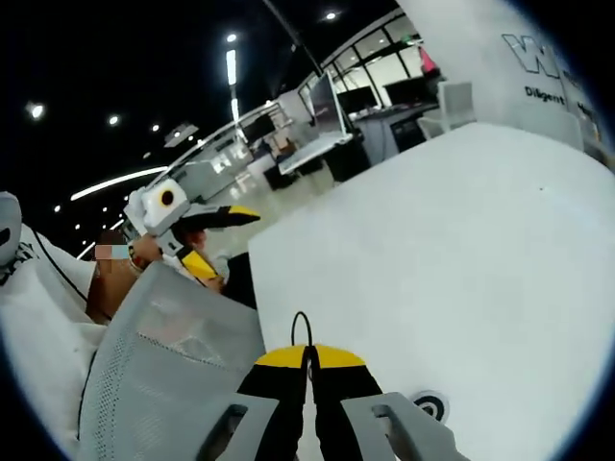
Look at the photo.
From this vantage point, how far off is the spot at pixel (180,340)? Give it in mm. Depth: 218 millimeters.
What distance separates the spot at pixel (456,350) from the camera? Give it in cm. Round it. 14 centimeters.
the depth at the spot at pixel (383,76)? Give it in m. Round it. Its depth is about 2.45 meters.
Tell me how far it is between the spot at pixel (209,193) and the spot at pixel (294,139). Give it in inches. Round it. Approximately 104 inches.
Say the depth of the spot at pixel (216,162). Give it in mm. That's 4605 millimeters.
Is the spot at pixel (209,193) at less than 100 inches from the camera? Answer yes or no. no
